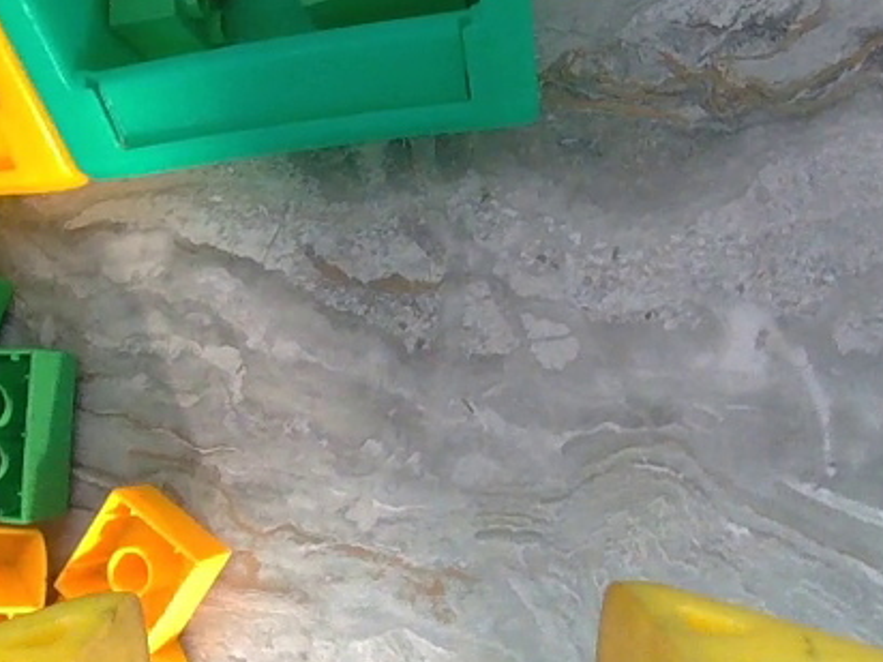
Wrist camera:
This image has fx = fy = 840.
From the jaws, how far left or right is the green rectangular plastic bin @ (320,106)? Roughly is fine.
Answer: 1 cm to the left.
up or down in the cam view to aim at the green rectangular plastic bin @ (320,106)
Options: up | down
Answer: up
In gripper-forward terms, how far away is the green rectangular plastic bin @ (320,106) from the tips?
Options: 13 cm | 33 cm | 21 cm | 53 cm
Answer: 13 cm
